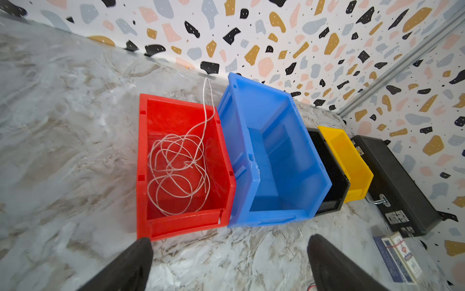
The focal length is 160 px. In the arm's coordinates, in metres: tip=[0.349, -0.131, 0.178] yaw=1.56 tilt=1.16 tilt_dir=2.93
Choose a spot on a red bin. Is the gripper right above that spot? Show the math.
Red bin: pixel (141, 151)
Spot straight below the gripper: (176, 265)
Offset right in the image ≈ -0.075 m
Offset up in the image ≈ 0.099 m
Image right, in the arm's axes = (cos(yaw), sin(yaw)) = (cos(1.56), sin(1.56)) = (0.011, 1.000)
Image up, in the arm's axes = (-sin(yaw), cos(yaw)) = (-1.000, 0.011)
Move = offset right × image right + offset up × image up = -0.075 × (0.011, 1.000) + 0.099 × (-1.000, 0.011) = (-0.100, -0.074) m
New position = tip + move = (0.349, -0.131) + (-0.100, -0.074) = (0.249, -0.205) m
Distance to move = √((-0.100)² + (-0.074)²) = 0.124 m
Lined up (within 0.02 m)? 0.124 ≥ 0.02, so no
